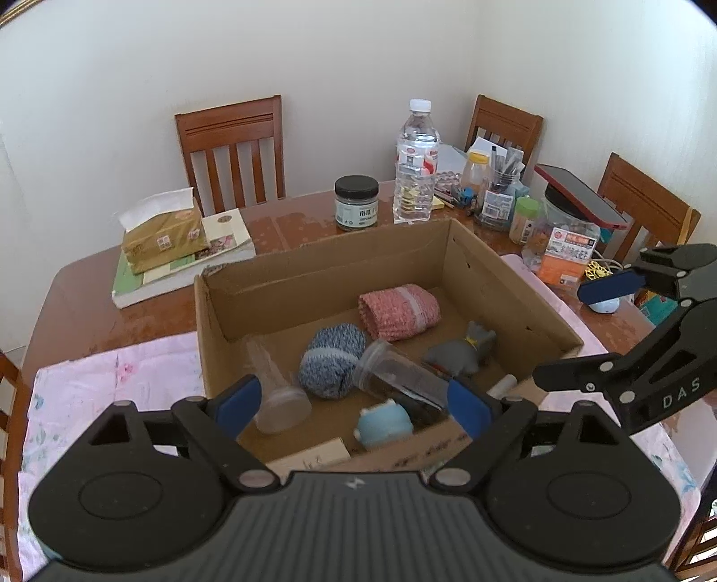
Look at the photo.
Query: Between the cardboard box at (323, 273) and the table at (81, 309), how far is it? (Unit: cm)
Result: ~40.6 centimetres
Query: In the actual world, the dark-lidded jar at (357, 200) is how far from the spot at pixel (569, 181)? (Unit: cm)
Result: ~33.1 centimetres
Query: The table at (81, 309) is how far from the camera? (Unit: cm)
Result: ~40.1 centimetres
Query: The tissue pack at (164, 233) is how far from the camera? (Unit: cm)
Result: ~41.8 centimetres
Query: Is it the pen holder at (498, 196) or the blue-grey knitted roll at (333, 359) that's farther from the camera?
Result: The pen holder
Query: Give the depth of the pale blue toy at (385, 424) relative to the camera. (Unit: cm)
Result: ~25.4 centimetres
